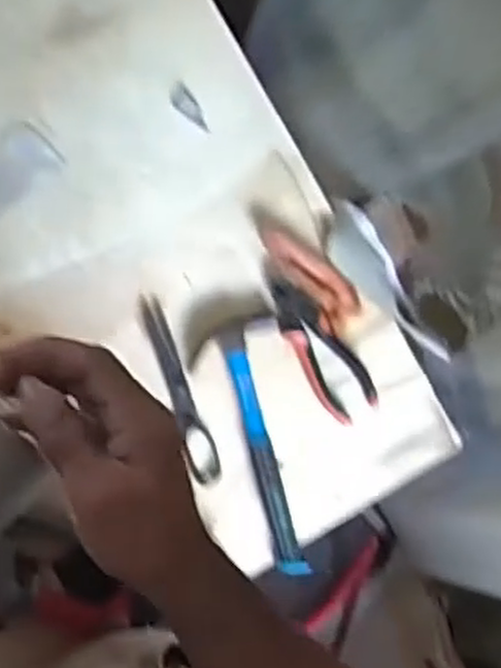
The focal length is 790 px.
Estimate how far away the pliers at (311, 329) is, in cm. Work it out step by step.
Edge pixels: (269, 287), (350, 417)
Actual size across the line of sight ≈ 16.0 cm
Size in pixels = √((350 − 269)² + (417 − 287)²) = 153 px
Distance = focal length × actual size ÷ size in pixels = 790 × 16.0 ÷ 153 = 82.6 cm
